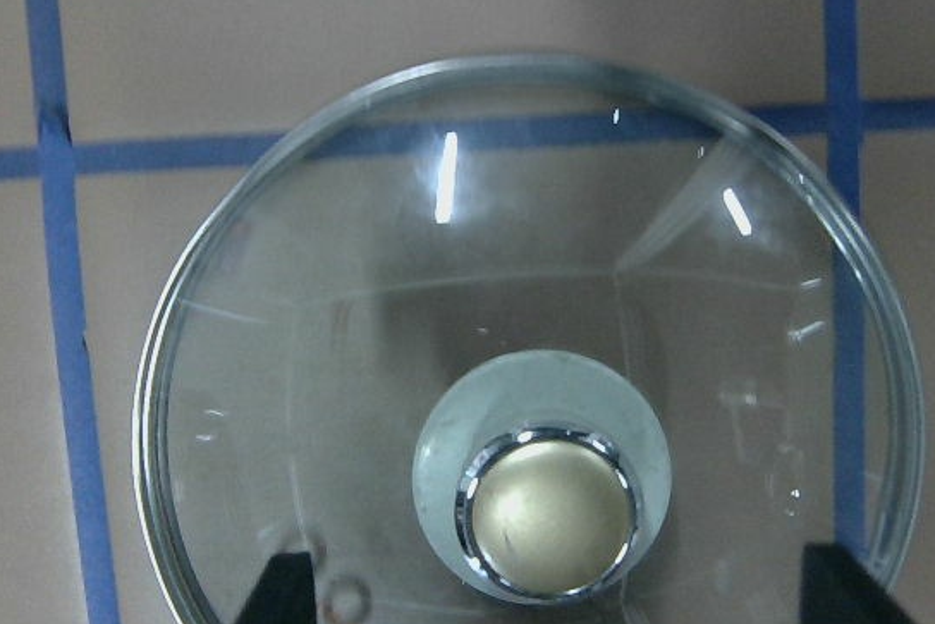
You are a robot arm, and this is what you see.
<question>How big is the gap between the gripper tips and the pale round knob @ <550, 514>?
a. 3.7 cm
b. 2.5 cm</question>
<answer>b</answer>
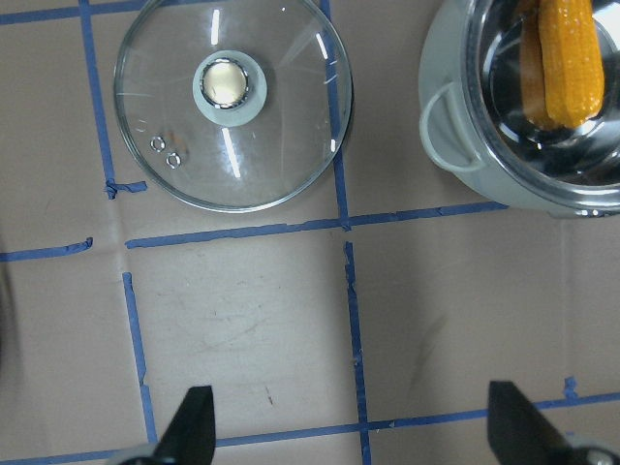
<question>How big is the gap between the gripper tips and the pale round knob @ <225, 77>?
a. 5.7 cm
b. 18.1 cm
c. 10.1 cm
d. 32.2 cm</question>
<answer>d</answer>
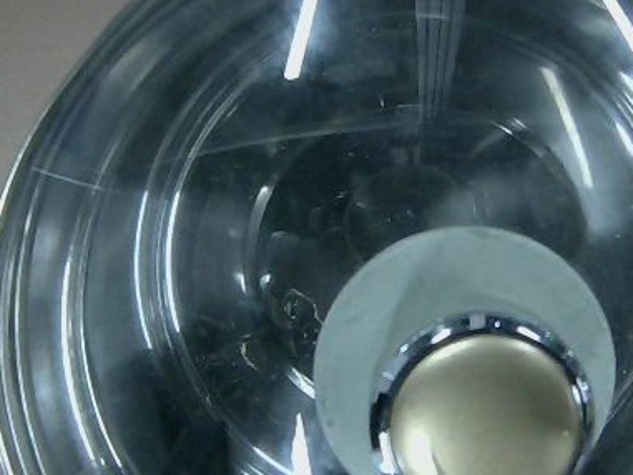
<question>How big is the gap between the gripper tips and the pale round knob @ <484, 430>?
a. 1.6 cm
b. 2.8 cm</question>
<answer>a</answer>
